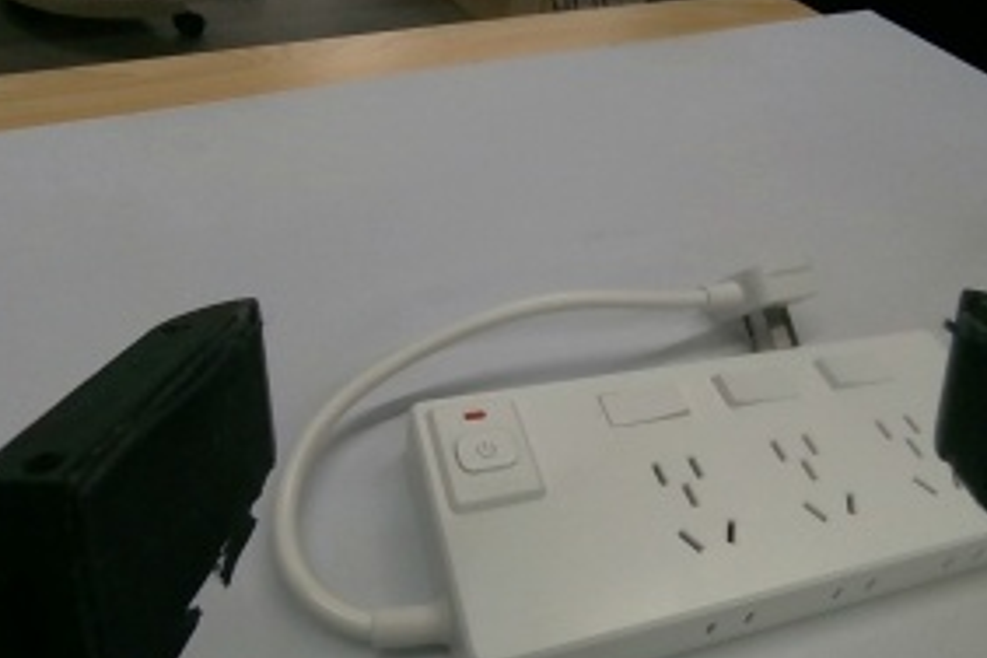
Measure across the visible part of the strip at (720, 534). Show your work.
Actual size ≈ 8.9 cm
Opposite edges: (690, 364), (739, 636)
Size in the image = √((739 − 690)² + (636 − 364)²) = 276 px
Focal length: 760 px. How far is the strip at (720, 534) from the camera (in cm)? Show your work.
Depth = focal length × actual size / size in the image = 760 × 8.9 / 276 = 24.5 cm
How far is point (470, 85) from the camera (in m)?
0.458
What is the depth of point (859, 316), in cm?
34.6
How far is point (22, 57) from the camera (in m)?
1.513
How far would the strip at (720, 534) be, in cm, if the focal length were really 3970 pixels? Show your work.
Depth = focal length × actual size / size in the image = 3970 × 8.9 / 276 = 128.0 cm
